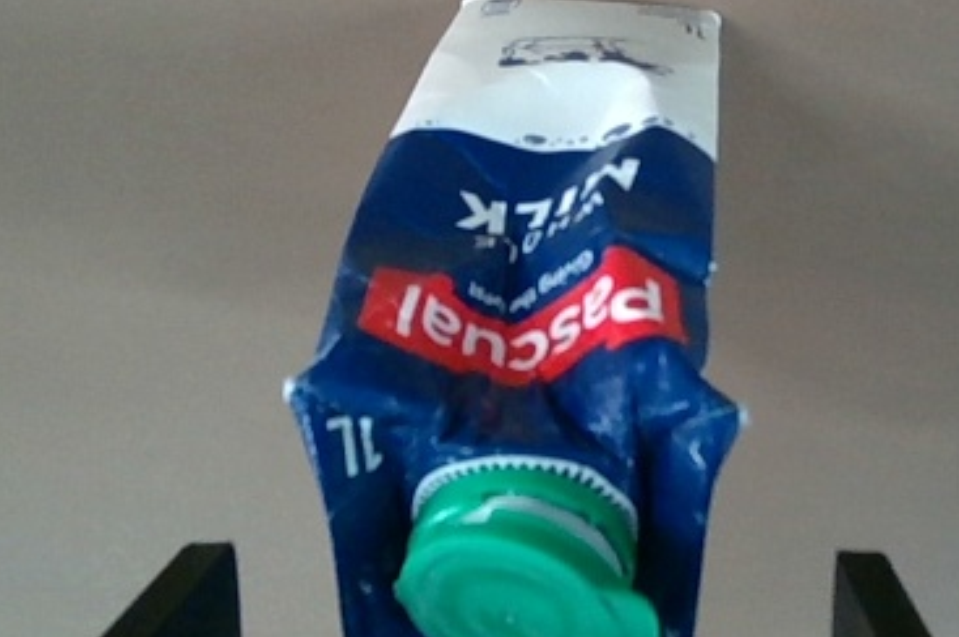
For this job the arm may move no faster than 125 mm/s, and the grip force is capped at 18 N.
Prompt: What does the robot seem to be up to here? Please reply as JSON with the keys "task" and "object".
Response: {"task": "approaching or picking up an object", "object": "milk carton"}

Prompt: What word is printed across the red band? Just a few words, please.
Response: The word "Pascual"

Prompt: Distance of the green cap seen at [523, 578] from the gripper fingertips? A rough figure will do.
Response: 4 centimetres.

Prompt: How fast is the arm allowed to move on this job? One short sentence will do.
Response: The arm may move at up to 125 mm/s.

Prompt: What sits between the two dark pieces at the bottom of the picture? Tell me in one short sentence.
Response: The capped end of a blue and white carton is between the two dark pieces.

